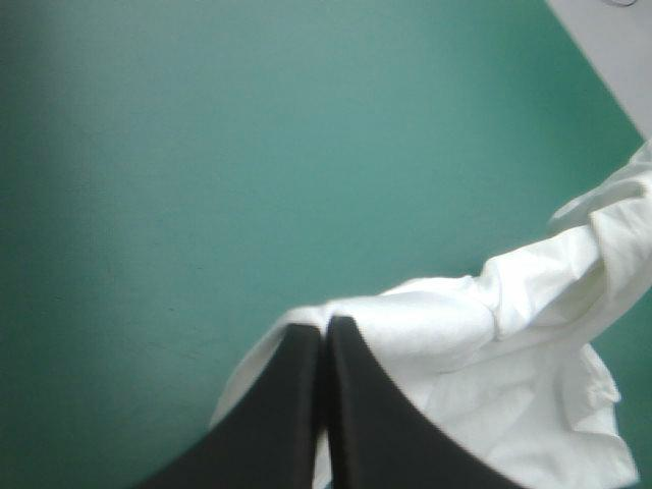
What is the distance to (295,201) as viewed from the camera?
0.518 metres

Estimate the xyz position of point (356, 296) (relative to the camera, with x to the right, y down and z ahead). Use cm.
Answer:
(3.2, 7.5, 48.7)

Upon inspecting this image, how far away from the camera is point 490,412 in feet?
1.451

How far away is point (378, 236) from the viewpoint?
20.75 inches

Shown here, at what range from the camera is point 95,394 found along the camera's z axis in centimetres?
38.4

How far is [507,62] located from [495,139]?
6.24 inches

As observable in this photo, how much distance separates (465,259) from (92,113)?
1.343 ft

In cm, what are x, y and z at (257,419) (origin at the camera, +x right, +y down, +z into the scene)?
(-1.0, 3.0, 7.5)

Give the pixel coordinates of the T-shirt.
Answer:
(509,346)

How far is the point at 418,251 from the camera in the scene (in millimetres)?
534

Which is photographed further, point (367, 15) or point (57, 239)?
point (367, 15)

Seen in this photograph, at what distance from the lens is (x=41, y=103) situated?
0.483m

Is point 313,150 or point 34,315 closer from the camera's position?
point 34,315

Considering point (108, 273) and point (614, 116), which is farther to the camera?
point (614, 116)

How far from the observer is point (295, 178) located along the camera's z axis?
0.530 m

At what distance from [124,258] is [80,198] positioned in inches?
2.74

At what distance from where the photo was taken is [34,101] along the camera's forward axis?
0.482m

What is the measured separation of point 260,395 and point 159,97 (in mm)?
497
